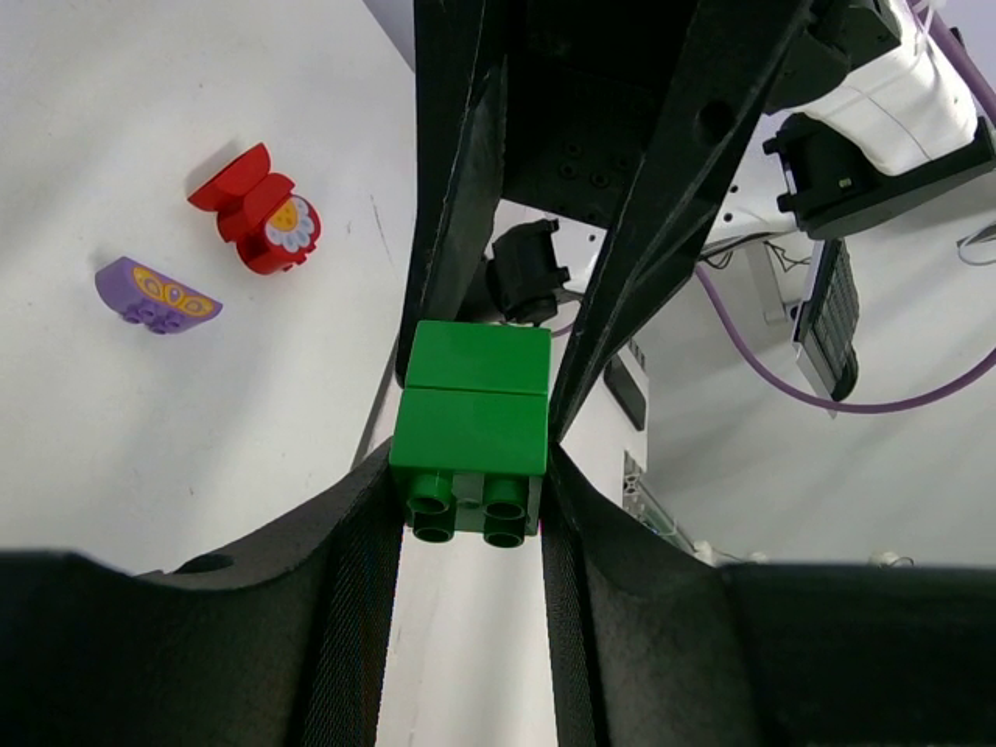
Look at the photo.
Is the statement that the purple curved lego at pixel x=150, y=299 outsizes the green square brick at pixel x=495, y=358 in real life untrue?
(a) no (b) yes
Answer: a
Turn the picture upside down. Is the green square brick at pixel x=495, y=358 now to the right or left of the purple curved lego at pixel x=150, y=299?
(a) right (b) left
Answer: b
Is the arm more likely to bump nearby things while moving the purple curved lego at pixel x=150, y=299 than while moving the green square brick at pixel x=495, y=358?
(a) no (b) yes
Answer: b
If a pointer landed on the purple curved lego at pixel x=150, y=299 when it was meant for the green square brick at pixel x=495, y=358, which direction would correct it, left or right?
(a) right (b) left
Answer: a
